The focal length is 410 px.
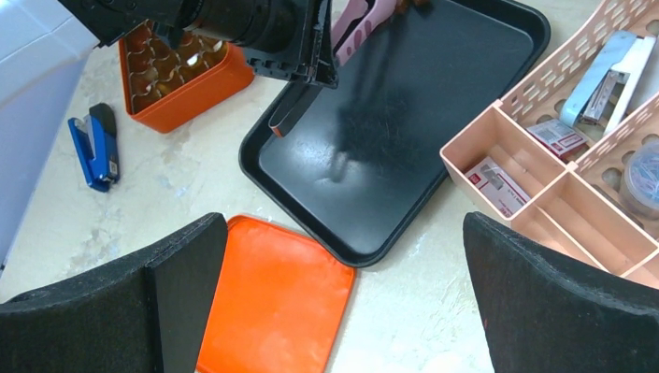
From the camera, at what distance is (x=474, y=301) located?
0.388m

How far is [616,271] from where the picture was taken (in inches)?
13.27

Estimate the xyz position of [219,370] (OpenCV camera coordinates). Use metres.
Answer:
(-0.127, 0.213, 0.477)

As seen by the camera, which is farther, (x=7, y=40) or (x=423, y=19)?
(x=423, y=19)

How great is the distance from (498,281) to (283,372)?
0.385m

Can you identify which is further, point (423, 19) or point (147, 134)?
point (147, 134)

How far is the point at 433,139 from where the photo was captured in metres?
0.449

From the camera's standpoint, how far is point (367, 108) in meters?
0.495

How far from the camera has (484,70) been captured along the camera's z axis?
0.447 m

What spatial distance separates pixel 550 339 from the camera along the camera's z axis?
85mm

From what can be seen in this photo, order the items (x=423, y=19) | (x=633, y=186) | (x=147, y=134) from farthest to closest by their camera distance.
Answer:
(x=147, y=134), (x=423, y=19), (x=633, y=186)

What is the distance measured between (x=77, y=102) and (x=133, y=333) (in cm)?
79.5

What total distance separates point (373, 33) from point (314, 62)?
17.2 centimetres

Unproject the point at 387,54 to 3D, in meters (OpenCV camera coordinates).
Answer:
(0.074, -0.166, 0.505)

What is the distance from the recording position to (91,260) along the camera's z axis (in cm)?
61.5

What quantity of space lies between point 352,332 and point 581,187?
10.23 inches

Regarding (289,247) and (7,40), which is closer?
(7,40)

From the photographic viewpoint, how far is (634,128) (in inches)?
13.56

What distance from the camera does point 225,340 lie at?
0.483 m

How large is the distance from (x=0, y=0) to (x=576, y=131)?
450 millimetres

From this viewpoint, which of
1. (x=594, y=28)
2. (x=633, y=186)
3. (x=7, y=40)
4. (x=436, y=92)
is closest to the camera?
(x=7, y=40)

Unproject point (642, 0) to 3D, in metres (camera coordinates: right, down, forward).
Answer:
(0.291, -0.173, 0.356)

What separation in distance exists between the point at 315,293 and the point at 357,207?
0.106m
